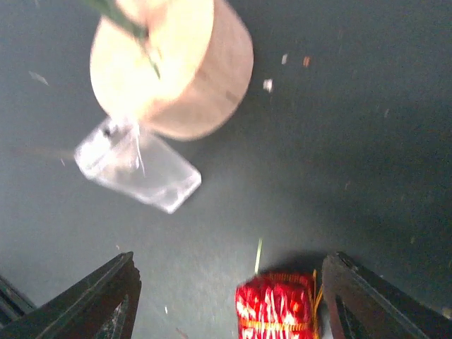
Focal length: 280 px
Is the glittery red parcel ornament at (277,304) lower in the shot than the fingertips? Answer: Yes.
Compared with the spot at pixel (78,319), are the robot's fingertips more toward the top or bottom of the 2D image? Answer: The robot's fingertips are nearer the top of the 2D image than the spot at pixel (78,319).
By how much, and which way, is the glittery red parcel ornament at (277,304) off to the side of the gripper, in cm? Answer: Roughly 2.0 cm right.
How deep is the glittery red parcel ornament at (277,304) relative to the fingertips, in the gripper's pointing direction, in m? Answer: 0.011 m ahead.
